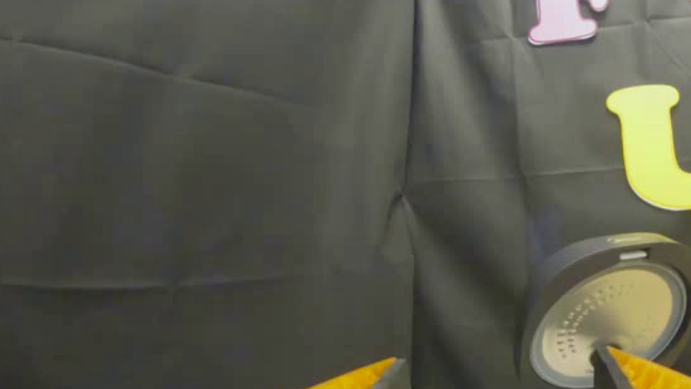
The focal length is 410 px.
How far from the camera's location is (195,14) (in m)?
0.718

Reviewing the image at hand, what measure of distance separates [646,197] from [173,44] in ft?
3.371

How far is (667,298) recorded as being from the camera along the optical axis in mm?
339

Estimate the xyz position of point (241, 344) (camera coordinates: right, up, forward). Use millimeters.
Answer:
(-225, -319, 718)

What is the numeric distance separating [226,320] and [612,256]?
65.9 centimetres

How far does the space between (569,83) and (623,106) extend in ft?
0.495

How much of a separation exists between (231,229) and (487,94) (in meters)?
0.704

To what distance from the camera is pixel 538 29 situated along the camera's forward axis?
87.0 centimetres

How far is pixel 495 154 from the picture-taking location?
90.0cm

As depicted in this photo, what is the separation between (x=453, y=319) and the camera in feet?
3.057

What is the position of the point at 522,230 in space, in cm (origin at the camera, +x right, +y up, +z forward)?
(39.4, -9.8, 84.0)

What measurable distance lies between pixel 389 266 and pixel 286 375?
0.388 metres

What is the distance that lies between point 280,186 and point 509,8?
2.648 feet

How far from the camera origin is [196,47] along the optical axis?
0.724 metres

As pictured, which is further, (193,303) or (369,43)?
(369,43)

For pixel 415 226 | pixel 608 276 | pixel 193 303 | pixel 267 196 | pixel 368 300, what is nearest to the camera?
pixel 608 276

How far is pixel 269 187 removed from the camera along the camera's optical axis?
2.659 ft

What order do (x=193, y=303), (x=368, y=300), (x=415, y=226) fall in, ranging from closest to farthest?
1. (x=193, y=303)
2. (x=368, y=300)
3. (x=415, y=226)

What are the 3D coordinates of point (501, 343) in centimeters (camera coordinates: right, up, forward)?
(34.1, -41.8, 85.9)

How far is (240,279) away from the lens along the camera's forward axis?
74.5 centimetres

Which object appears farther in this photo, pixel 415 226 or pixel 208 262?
pixel 415 226

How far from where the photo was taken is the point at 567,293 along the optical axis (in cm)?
35.2

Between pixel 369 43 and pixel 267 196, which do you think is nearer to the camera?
pixel 267 196
